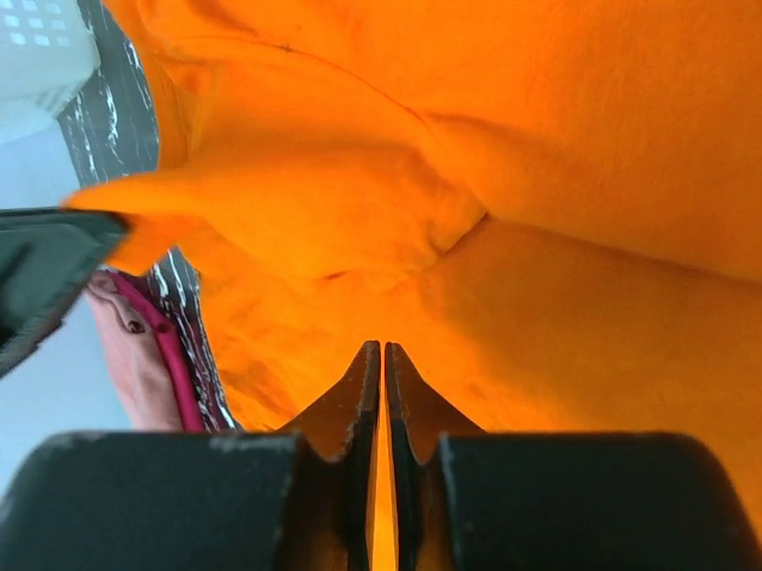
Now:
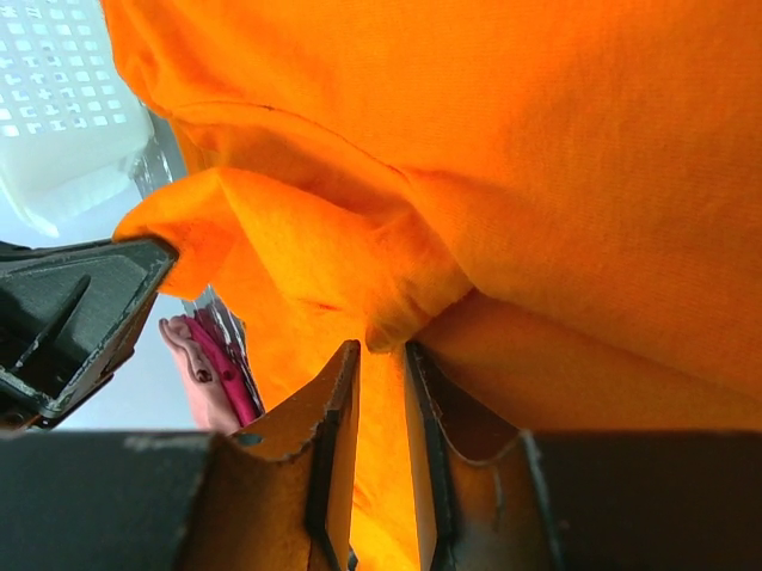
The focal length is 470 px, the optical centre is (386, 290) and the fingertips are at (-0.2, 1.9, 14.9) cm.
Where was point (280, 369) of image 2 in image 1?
[238, 319]
